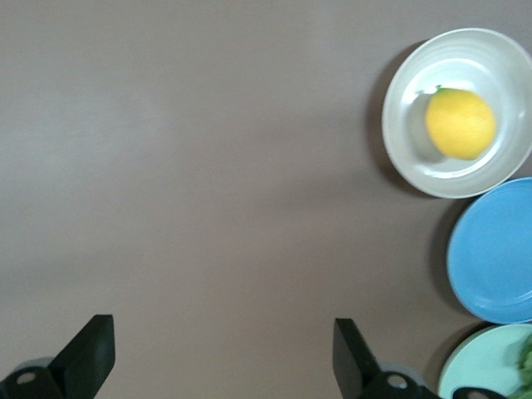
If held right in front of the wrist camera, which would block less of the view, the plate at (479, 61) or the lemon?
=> the lemon
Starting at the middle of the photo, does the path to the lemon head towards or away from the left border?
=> away from
